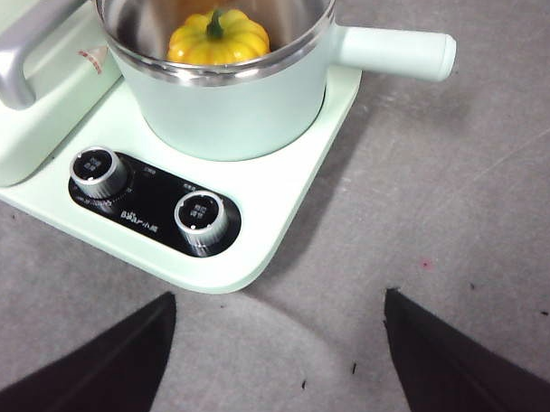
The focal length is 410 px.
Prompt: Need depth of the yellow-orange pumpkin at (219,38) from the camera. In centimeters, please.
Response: 30.0 centimeters

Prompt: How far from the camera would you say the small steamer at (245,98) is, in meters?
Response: 0.252 meters

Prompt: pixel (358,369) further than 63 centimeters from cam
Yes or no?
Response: No

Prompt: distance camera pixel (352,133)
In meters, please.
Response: 0.387 meters

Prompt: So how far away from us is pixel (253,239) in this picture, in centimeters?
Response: 27.9 centimeters

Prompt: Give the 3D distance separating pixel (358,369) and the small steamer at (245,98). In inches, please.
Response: 7.9 inches

